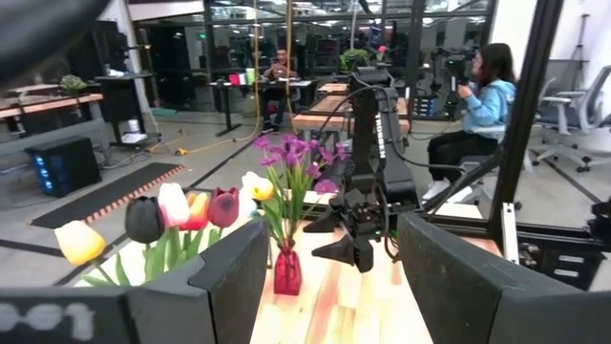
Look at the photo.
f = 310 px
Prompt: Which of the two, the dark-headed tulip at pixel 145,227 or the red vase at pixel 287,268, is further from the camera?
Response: The red vase is deeper.

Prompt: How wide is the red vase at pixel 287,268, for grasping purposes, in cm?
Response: Somewhere near 5.4 centimetres.

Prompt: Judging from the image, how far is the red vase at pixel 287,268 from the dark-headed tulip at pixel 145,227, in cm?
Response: 36.8 centimetres or so.

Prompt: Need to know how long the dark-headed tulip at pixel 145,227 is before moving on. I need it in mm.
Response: It's about 45 millimetres long.

